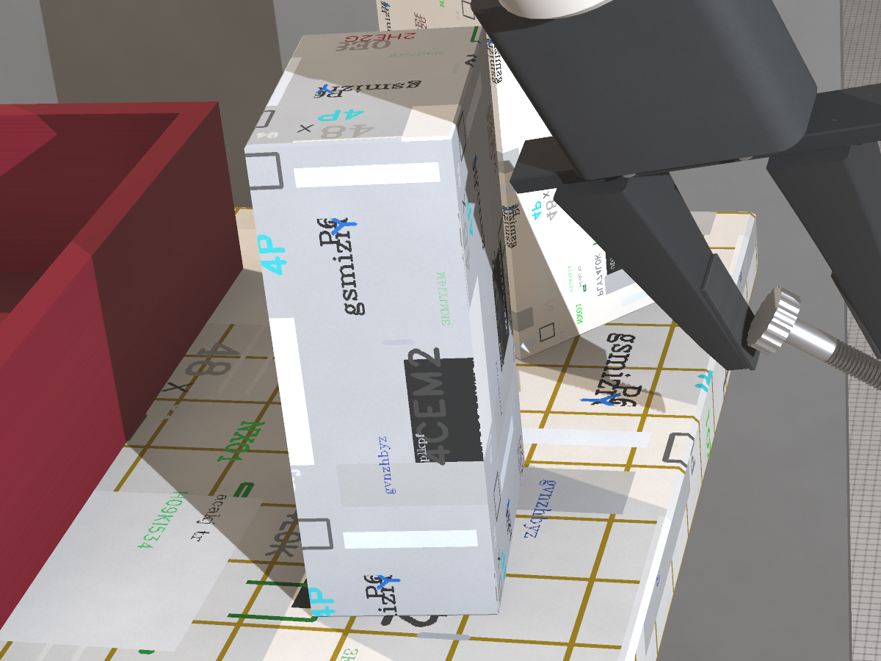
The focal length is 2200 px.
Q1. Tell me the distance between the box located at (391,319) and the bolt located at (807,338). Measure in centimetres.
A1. 11.9

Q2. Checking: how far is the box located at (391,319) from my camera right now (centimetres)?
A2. 63.4

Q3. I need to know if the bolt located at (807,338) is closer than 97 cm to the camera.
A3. yes

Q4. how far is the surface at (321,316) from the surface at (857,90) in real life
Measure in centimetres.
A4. 17.1

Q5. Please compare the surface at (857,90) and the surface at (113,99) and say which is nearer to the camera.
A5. surface at (857,90)

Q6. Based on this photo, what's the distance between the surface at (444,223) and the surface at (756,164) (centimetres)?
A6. 66.9

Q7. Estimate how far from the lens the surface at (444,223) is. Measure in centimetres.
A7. 61.8

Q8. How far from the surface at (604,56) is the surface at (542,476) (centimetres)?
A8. 23.5

